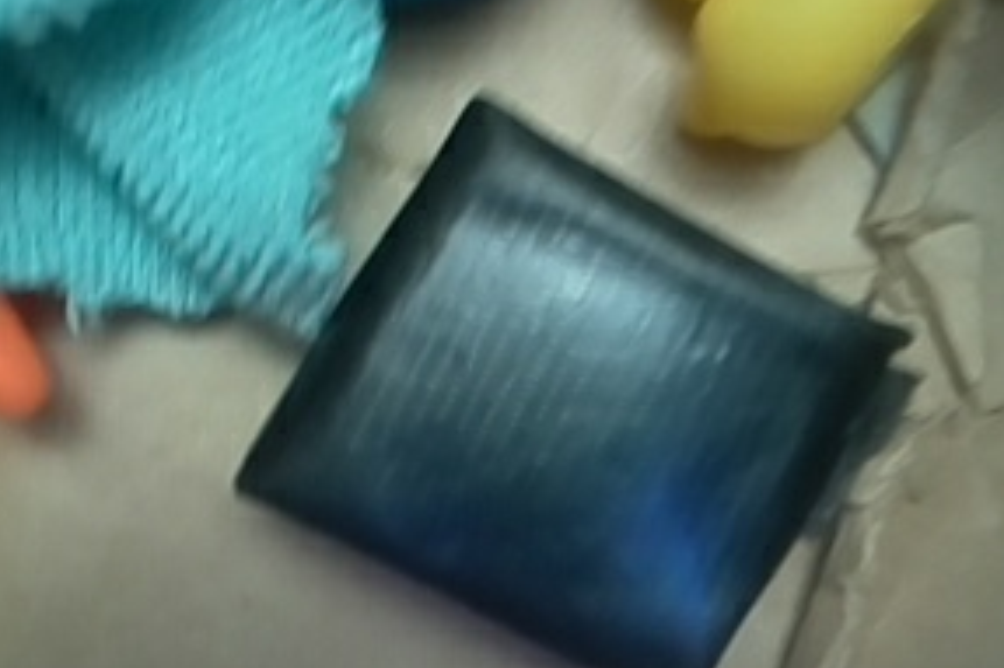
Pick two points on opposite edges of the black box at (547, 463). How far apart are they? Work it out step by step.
True size ≈ 4.2 cm
Opposite edges: (466, 607), (687, 217)
Size in the image = sqrt((687 - 466)^2 + (607 - 217)^2) = 448 px
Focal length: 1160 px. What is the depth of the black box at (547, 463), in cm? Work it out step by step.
Distance from the camera = focal length * true size / size in the image = 1160 * 4.2 / 448 = 10.9 cm
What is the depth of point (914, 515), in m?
0.134
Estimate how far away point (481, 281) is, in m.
0.107
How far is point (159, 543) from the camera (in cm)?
12.1
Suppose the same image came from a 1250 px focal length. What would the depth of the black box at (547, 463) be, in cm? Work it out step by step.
Distance from the camera = focal length * true size / size in the image = 1250 * 4.2 / 448 = 11.7 cm
